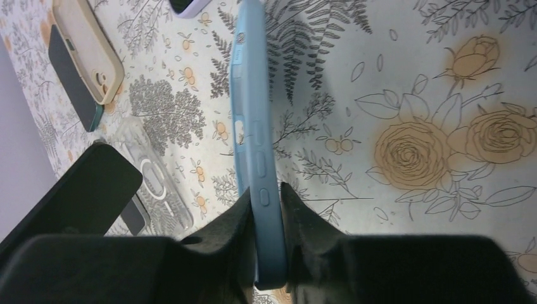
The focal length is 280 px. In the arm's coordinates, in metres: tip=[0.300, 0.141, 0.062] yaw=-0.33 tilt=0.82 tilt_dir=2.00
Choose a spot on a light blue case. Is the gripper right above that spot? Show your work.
Light blue case: at (249, 77)
Spot straight below the gripper: (318, 160)
Offset right in the picture ~ -0.005 m
Offset up in the picture ~ 0.058 m
Picture right, in the arm's axes = (cos(yaw), sin(yaw)) = (cos(-0.33), sin(-0.33)) = (0.946, -0.324)
Picture up, in the arm's axes = (-sin(yaw), cos(yaw)) = (0.324, 0.946)
Move = offset right * picture right + offset up * picture up = -0.005 * (0.946, -0.324) + 0.058 * (0.324, 0.946) = (0.014, 0.056) m
New position = tip + move = (0.300, 0.141) + (0.014, 0.056) = (0.314, 0.197) m
Length of the move = sqrt(0.014**2 + 0.056**2) = 0.058 m
Lined up (within 0.02 m)? 0.058 >= 0.02, so no
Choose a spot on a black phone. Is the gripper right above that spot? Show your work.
Black phone: at (90, 110)
Spot straight below the gripper: (318, 160)
Offset right in the picture ~ -0.341 m
Offset up in the picture ~ 0.007 m
Picture right, in the arm's axes = (cos(yaw), sin(yaw)) = (cos(-0.33), sin(-0.33)) = (0.946, -0.324)
Picture up, in the arm's axes = (-sin(yaw), cos(yaw)) = (0.324, 0.946)
Move = offset right * picture right + offset up * picture up = -0.341 * (0.946, -0.324) + 0.007 * (0.324, 0.946) = (-0.320, 0.117) m
New position = tip + move = (0.300, 0.141) + (-0.320, 0.117) = (-0.020, 0.258) m
Length of the move = sqrt((-0.320)**2 + 0.117**2) = 0.341 m
Lined up (within 0.02 m)? 0.341 >= 0.02, so no
